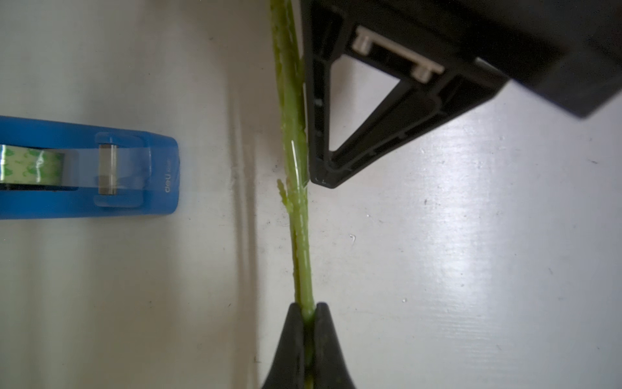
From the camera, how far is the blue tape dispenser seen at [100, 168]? 0.117 m
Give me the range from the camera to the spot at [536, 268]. 0.142 m
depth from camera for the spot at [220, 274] 0.156 m
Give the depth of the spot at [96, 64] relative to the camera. 0.160 m
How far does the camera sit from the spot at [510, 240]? 0.143 m
